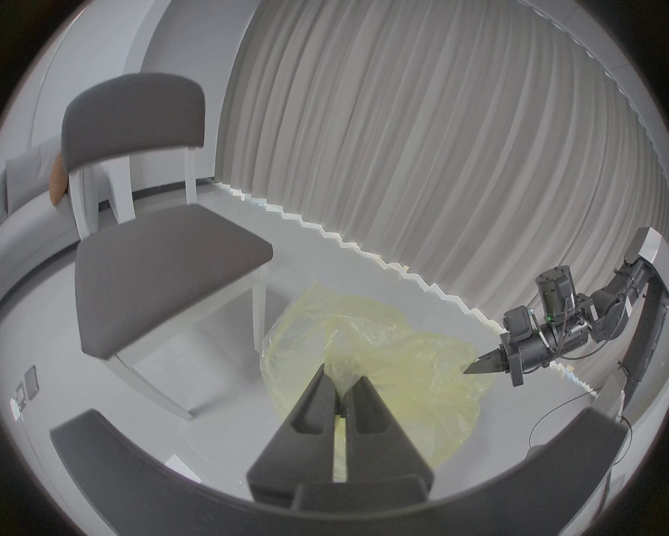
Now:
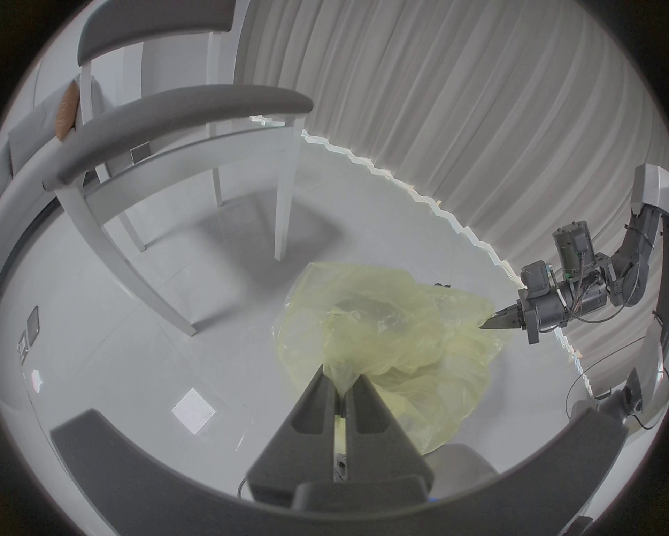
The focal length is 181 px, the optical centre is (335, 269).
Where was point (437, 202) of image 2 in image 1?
[403, 267]
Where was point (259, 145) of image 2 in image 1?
[233, 290]
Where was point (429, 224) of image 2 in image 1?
[396, 291]
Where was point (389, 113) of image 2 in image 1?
[352, 191]
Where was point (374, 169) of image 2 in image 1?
[343, 243]
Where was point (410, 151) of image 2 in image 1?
[374, 224]
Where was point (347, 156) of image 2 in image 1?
[319, 231]
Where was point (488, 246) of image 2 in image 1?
[456, 298]
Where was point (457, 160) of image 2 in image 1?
[416, 226]
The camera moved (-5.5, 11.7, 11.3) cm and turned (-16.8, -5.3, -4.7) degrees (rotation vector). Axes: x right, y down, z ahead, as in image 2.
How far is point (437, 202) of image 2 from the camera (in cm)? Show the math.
Same point in image 1: (403, 267)
Lens distortion: too large to triangulate
Estimated depth: about 117.3 cm
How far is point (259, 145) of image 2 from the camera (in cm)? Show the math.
Same point in image 1: (233, 290)
Lens distortion: too large to triangulate
Estimated depth: about 23.3 cm
